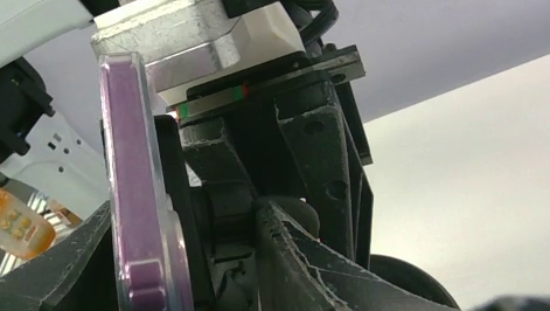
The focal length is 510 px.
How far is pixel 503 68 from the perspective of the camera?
766 millimetres

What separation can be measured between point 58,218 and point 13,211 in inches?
4.83

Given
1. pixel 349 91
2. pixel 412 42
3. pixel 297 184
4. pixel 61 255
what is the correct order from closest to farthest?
pixel 61 255
pixel 297 184
pixel 349 91
pixel 412 42

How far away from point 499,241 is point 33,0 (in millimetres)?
483

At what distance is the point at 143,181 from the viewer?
0.342ft

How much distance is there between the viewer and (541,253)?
1.700 ft

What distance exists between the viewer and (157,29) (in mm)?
145

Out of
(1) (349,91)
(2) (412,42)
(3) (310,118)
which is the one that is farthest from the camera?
(2) (412,42)

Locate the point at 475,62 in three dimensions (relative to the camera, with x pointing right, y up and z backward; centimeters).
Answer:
(27.6, 13.0, -75.6)

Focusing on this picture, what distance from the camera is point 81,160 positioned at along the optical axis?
0.452 m

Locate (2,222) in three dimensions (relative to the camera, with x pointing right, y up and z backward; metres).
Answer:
(-0.467, -0.116, -0.807)

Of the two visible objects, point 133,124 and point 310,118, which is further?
point 310,118

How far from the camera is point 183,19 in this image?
0.141 m

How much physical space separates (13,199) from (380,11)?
66.8cm

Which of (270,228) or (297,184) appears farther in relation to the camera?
(297,184)

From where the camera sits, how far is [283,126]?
0.190 meters

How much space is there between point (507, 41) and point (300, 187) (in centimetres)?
63.1

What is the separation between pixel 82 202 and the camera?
461mm

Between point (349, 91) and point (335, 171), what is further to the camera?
point (349, 91)

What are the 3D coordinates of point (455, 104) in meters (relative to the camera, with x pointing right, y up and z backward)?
(0.231, 0.066, -0.701)

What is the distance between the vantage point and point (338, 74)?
20.1cm

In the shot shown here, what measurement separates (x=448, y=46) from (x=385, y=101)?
116 mm
